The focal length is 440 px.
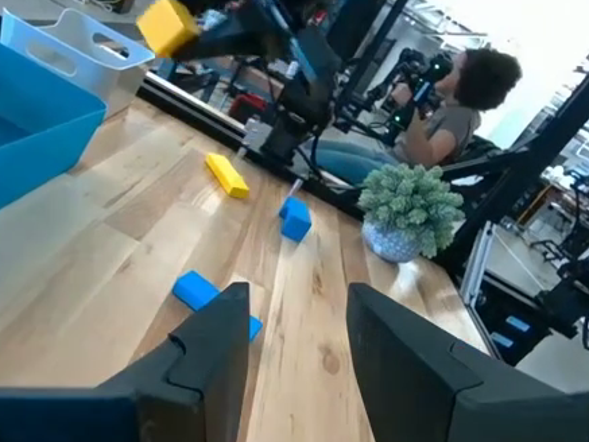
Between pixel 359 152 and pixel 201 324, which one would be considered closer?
pixel 201 324

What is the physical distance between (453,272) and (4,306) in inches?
27.44

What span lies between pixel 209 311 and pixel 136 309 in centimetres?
24.9

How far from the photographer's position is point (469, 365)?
6.7cm

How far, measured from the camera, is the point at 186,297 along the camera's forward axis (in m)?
0.34

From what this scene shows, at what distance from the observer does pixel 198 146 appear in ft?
2.15

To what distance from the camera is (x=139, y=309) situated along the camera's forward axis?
31.1cm

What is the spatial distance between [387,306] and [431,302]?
0.57 metres

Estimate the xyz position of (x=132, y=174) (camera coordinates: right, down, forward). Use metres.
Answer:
(-0.180, -0.051, 0.473)

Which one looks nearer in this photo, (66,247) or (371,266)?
(66,247)

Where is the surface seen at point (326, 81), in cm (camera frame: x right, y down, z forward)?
(2.5, -11.1, 35.3)

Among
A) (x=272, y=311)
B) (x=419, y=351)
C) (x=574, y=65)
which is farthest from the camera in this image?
(x=574, y=65)

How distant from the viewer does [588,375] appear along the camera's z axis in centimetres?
306.7

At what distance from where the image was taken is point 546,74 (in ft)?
12.06

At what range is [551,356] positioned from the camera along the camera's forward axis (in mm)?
3052

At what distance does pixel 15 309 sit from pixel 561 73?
4299 millimetres

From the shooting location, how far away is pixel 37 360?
23.5 cm

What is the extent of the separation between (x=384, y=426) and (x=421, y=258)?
718 millimetres

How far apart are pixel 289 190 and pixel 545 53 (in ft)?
12.41

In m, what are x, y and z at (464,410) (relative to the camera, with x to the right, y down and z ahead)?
(0.022, 0.024, 0.057)

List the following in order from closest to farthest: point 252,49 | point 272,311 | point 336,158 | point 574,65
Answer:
point 252,49 → point 272,311 → point 336,158 → point 574,65

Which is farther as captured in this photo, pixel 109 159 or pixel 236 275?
pixel 109 159

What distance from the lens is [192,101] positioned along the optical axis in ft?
2.52
